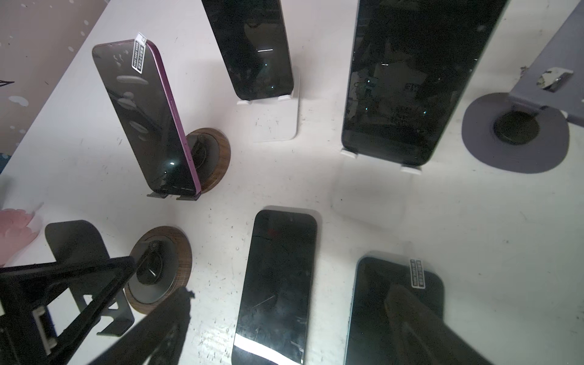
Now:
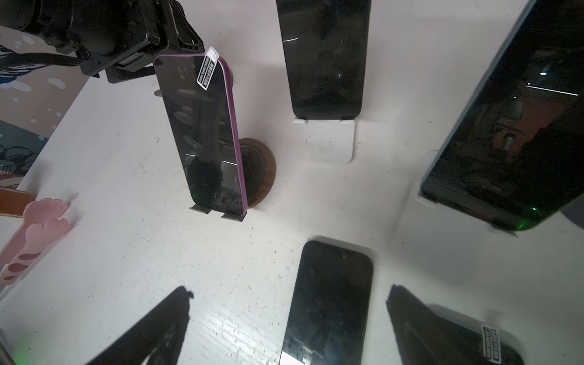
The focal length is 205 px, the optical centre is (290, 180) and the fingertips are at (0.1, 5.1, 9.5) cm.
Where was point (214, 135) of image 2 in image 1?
[157, 117]
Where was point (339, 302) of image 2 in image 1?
[288, 261]
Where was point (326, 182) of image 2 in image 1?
[275, 158]
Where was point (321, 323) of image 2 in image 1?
[273, 282]
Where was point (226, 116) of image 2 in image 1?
[163, 95]
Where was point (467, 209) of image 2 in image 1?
[381, 154]
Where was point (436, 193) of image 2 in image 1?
[354, 143]
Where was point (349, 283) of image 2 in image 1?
[296, 243]
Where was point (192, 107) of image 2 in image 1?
[132, 92]
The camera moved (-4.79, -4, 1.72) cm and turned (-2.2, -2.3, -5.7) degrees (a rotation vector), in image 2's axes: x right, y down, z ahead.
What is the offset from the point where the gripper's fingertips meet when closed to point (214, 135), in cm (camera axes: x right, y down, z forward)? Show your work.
Match in image 1: (157, 117)
Lens distortion: small
Without the rotation = (157, 117) rotated by (2.2, 2.3, 5.7) degrees = (174, 97)
Disparity in x = 174 − 214 = -40 px
Pixels from centre = 174 − 290 = -116 px
Depth = (focal length × move right − pixels from centre × move ahead) / disparity = (205 × (-4.79) − (-116) × 1.72) / (-40) = (-981.95 − (-199.52)) / (-40) = -782.43 / (-40) = 19.6 cm
Right of the camera ≈ -7.2 cm
Down from the camera ≈ -4.1 cm
Offset = (right, down, depth) − fingertips = (-7.2, -4.1, 19.6) − (0.1, 5.1, 9.5) = (-7.3, -9.2, 10.1) cm
Is that point where the fingertips would close? no
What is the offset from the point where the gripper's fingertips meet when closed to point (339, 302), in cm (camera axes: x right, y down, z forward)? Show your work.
Match in image 1: (288, 261)
Lens distortion: small
Without the rotation = (288, 261) rotated by (2.2, 2.3, 5.7) degrees = (289, 252)
Disparity in x = 289 − 339 = -50 px
Pixels from centre = 289 − 290 = -1 px
Depth = (focal length × move right − pixels from centre × move ahead) / disparity = (205 × (-4.79) − (-1) × 1.72) / (-50) = (-981.95 − (-1.72)) / (-50) = -980.23 / (-50) = 19.6 cm
Right of the camera ≈ 4.7 cm
Down from the camera ≈ 10.9 cm
Offset = (right, down, depth) − fingertips = (4.7, 10.9, 19.6) − (0.1, 5.1, 9.5) = (4.6, 5.8, 10.1) cm
Is that point where the fingertips would close? no
